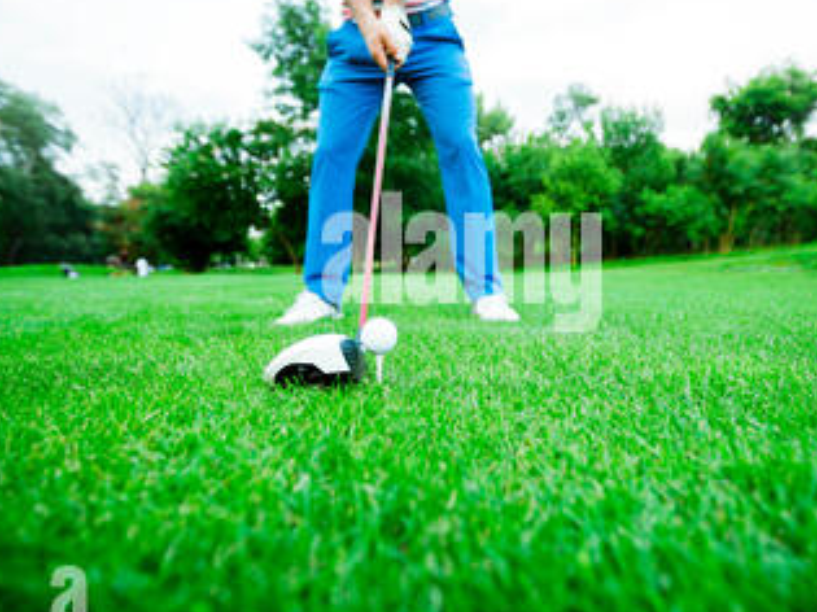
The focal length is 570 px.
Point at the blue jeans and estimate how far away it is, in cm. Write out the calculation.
Location: (351, 141)
Opposite edges: (338, 304), (413, 29)
Span in the image = √((413 − 338)² + (304 − 29)²) = 285 px
Physical span ≈ 82.1 cm
Depth = focal length × physical span / span in the image = 570 × 82.1 / 285 = 164.2 cm
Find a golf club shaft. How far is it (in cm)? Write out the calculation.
Location: (377, 195)
Opposite edges: (361, 325), (390, 63)
Span in the image = √((390 − 361)² + (325 − 63)²) = 264 px
Physical span ≈ 65.2 cm
Depth = focal length × physical span / span in the image = 570 × 65.2 / 264 = 140.8 cm
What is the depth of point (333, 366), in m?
0.85
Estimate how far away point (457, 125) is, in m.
1.63
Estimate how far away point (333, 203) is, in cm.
164.2
